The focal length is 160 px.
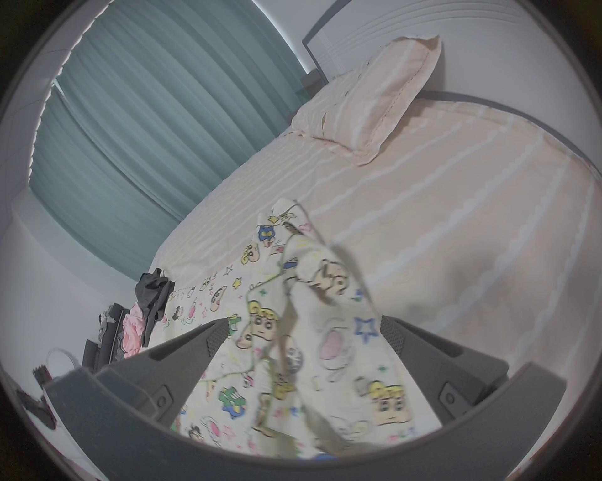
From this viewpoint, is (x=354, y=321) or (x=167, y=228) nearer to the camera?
(x=354, y=321)

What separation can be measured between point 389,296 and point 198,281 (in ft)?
1.44

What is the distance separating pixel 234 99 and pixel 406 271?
1.51 meters

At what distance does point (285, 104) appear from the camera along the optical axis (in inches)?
43.92

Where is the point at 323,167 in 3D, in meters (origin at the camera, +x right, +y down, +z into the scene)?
(0.055, -0.175, 0.365)

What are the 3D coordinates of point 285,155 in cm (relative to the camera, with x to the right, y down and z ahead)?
(-6.0, -33.2, 58.6)

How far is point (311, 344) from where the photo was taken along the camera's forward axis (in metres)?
0.15

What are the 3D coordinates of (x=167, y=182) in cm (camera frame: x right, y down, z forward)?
(-122.1, -53.5, 118.0)

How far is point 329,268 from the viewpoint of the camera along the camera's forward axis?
16.7 cm

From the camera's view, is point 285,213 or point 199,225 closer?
point 285,213

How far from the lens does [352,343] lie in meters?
0.14

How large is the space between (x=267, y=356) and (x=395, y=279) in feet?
0.56

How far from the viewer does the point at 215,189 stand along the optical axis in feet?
3.41

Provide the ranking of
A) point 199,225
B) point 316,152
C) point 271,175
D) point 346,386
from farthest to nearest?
1. point 199,225
2. point 271,175
3. point 316,152
4. point 346,386

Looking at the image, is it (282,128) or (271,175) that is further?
(282,128)

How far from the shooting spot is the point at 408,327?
0.209ft

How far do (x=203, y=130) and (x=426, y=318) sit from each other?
1589 millimetres

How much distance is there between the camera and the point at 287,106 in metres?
1.13

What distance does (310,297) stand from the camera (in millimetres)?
168

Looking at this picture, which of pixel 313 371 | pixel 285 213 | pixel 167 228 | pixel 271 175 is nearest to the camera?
pixel 313 371

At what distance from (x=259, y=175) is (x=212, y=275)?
0.43 meters

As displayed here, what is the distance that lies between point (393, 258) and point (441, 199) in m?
0.11

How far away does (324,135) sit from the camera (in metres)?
0.42
